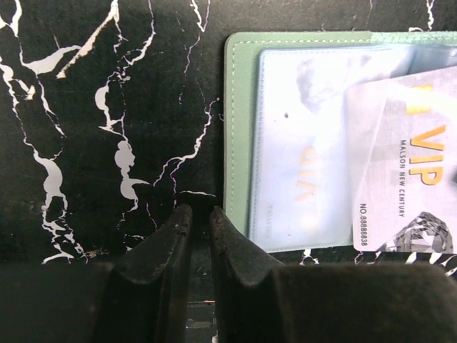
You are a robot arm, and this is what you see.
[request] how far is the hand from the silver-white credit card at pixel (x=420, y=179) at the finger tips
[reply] About 10.1 cm.
